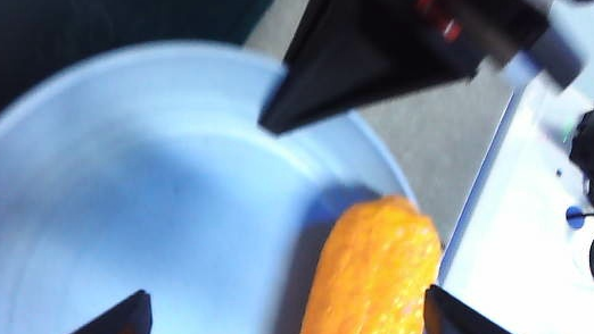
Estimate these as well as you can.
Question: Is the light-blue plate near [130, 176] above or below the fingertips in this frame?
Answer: above

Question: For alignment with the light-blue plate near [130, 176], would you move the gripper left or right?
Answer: left

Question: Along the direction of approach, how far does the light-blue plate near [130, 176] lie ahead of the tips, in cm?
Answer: 10.3 cm

